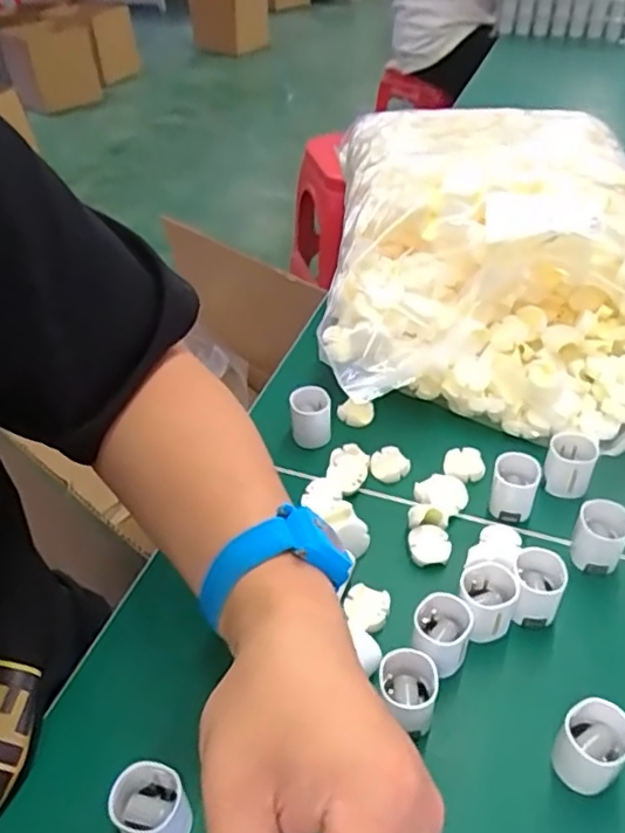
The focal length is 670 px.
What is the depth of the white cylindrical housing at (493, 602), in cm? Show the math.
Edge pixels: (489, 560), (489, 643)
Actual size ~ 4.6 cm
Size in the image = 643 - 560 = 83 px
Distance from the camera = focal length * actual size / size in the image = 670 * 4.6 / 83 = 37.1 cm
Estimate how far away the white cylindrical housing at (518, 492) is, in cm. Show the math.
Edge pixels: (514, 451), (514, 523)
Actual size ~ 4.7 cm
Size in the image = 523 - 451 = 72 px
Distance from the camera = focal length * actual size / size in the image = 670 * 4.7 / 72 = 43.7 cm
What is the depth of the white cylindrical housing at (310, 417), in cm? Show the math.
Edge pixels: (308, 385), (314, 450)
Actual size ~ 4.7 cm
Size in the image = sqrt((314 - 308)**2 + (450 - 385)**2) = 65 px
Distance from the camera = focal length * actual size / size in the image = 670 * 4.7 / 65 = 48.4 cm
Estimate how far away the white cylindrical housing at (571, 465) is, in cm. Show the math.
Edge pixels: (571, 431), (571, 499)
Actual size ~ 4.5 cm
Size in the image = 499 - 431 = 68 px
Distance from the camera = focal length * actual size / size in the image = 670 * 4.5 / 68 = 44.3 cm
